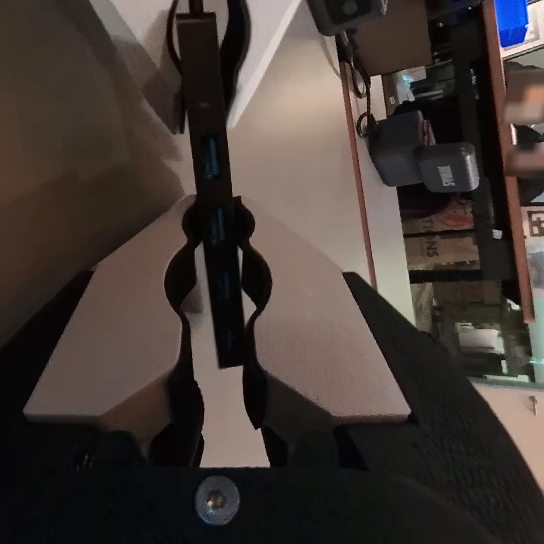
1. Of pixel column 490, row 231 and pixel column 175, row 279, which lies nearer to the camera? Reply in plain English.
Closer: pixel column 175, row 279
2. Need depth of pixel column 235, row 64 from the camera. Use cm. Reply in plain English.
Maybe 10.8 centimeters.
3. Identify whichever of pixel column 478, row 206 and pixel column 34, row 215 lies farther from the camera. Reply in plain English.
Pixel column 478, row 206, I'd say.
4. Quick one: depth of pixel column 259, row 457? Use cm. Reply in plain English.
The depth is 19.2 centimeters.
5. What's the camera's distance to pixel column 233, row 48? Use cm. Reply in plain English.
Pixel column 233, row 48 sits about 10.9 centimeters away.
